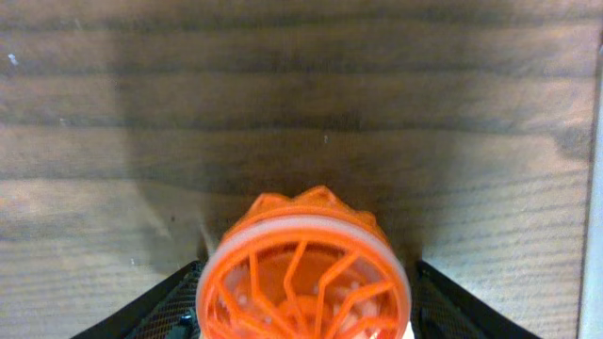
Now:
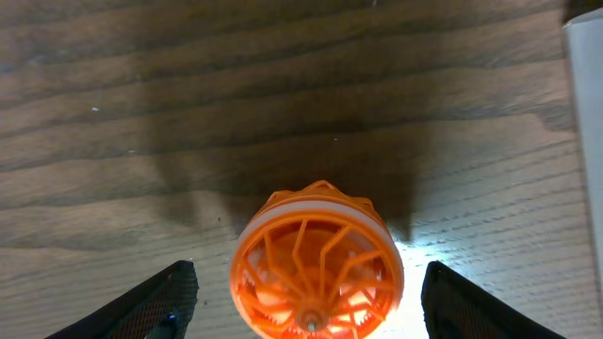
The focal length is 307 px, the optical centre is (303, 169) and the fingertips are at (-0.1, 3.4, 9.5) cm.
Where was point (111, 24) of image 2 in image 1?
out of view
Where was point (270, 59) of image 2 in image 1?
[259, 26]
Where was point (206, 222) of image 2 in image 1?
[156, 220]
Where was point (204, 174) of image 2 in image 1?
[157, 160]
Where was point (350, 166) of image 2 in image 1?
[341, 170]
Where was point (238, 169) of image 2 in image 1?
[202, 158]
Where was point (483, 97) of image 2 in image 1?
[501, 110]
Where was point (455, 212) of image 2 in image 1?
[449, 235]
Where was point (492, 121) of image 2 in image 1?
[505, 138]
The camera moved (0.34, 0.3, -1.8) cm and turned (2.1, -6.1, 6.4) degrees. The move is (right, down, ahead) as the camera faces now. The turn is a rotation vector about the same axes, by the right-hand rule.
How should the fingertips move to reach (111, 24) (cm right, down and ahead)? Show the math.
Match in image 1: out of view, so can't triangulate
Depth by eye: about 9.3 cm
Right of the camera = (x - centre x) * depth / focal length = (111 - 303) * 9.3 / 307 = -5.8 cm
Down from the camera = (y - centre y) * depth / focal length = (24 - 169) * 9.3 / 307 = -4.4 cm
From the fingertips = (right, down, depth) - fingertips = (-5.8, -4.4, 9.3) - (-0.1, 3.4, 9.5) = (-5.7, -7.8, -0.2) cm
Between the fingers? no
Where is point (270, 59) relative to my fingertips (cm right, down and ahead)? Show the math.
Match in image 1: (259, 26)
Lens distortion: small
Without the rotation = (259, 26) rotated by (-2.1, 6.1, -6.4) degrees = (278, 45)
Shift in y = 45 - 59 = -14 px
Pixels from centre = 45 - 169 = -124 px
Depth = (focal length * move down - pixels from centre * move ahead) / shift = (307 * 0.3 - (-124) * (-1.8)) / (-14) = (92.1 - 223.2) / (-14) = -131.1 / (-14) = 9.4 cm
Right of the camera = (x - centre x) * depth / focal length = (270 - 303) * 9.4 / 307 = -1.0 cm
Down from the camera = (y - centre y) * depth / focal length = (59 - 169) * 9.4 / 307 = -3.4 cm
From the fingertips = (right, down, depth) - fingertips = (-1.0, -3.4, 9.4) - (-0.1, 3.4, 9.5) = (-0.9, -6.8, -0.1) cm
Between the fingers? no
